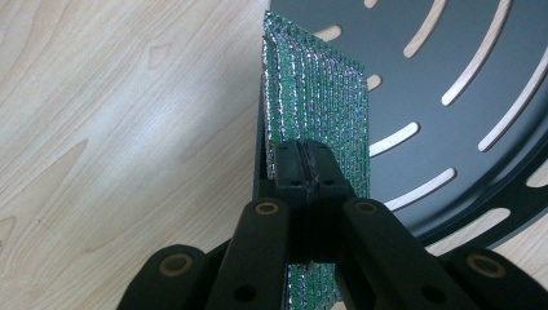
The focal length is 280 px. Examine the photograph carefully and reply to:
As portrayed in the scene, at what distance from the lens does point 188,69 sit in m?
0.18

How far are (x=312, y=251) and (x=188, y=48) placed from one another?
0.15 m

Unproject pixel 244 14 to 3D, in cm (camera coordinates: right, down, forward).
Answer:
(-1.9, -8.9, 17.7)

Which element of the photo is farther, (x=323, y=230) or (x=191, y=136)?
(x=191, y=136)

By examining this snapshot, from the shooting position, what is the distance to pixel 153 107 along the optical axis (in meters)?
0.18

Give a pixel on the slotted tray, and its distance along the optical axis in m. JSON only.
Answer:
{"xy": [453, 52], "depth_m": 0.180}

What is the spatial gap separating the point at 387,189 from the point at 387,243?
0.14m

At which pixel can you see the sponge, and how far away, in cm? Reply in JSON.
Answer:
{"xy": [319, 110], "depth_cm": 13.9}

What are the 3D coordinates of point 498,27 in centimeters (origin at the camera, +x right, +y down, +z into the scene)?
(14.4, -8.2, 17.9)

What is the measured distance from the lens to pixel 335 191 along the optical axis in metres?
0.08

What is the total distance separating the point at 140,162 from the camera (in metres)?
0.18

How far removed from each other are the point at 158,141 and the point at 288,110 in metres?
0.10

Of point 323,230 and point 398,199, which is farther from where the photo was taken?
point 398,199

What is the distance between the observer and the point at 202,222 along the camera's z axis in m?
0.19

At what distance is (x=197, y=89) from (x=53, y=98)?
93 mm

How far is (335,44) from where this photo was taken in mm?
179

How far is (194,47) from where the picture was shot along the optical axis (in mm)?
179

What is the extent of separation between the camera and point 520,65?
0.593ft
